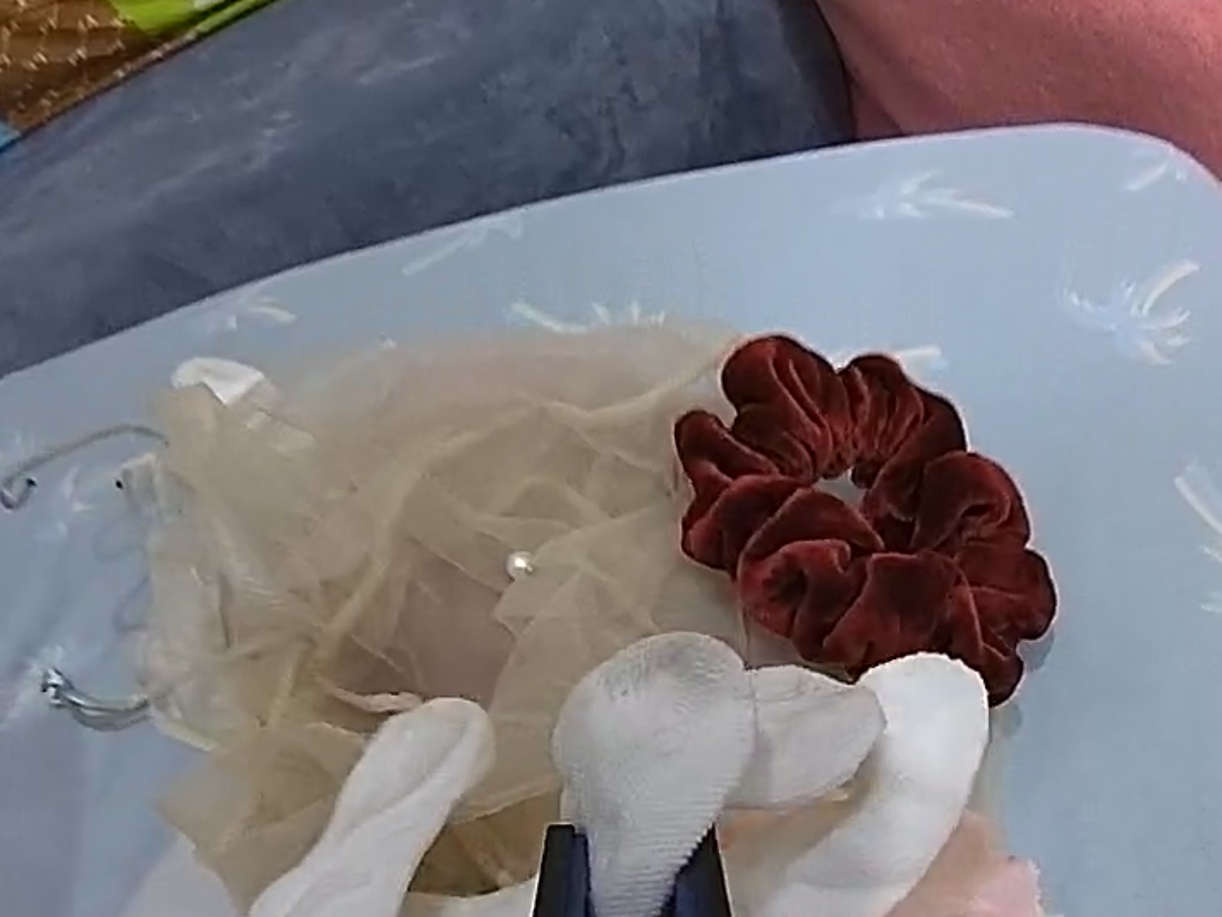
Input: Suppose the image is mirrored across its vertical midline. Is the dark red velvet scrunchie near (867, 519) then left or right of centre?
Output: left
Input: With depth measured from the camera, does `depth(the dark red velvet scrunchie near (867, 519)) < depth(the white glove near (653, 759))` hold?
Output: no
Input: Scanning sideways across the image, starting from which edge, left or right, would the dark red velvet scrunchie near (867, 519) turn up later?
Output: left
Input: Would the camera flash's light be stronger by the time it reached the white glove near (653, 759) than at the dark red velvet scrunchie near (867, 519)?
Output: yes
